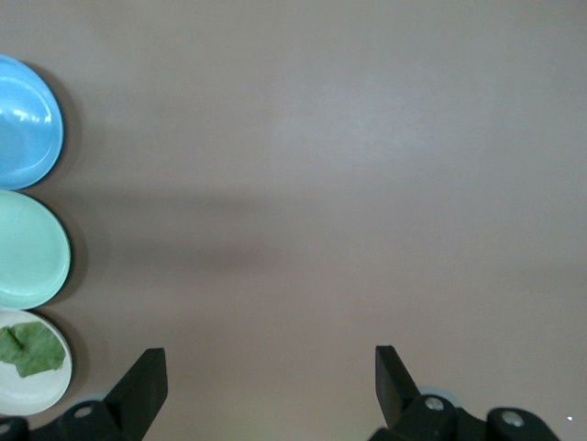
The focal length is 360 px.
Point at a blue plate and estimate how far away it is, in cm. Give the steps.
Pixel: (31, 121)
Edges: (31, 70), (31, 184)
Size in the image = 184 - 70 = 114 px
Physical size ~ 16.8 cm
Distance = focal length * physical size / size in the image = 360 * 16.8 / 114 = 53.1 cm
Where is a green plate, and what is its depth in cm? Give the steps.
Pixel: (35, 256)
Edges: (35, 200), (35, 306)
Size in the image = 306 - 200 = 106 px
Physical size ~ 17.6 cm
Distance = focal length * physical size / size in the image = 360 * 17.6 / 106 = 59.8 cm
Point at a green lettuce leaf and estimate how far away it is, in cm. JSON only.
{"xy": [29, 346], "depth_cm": 60.0}
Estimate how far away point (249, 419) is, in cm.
64.4
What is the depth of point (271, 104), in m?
0.538
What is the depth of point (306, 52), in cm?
52.3
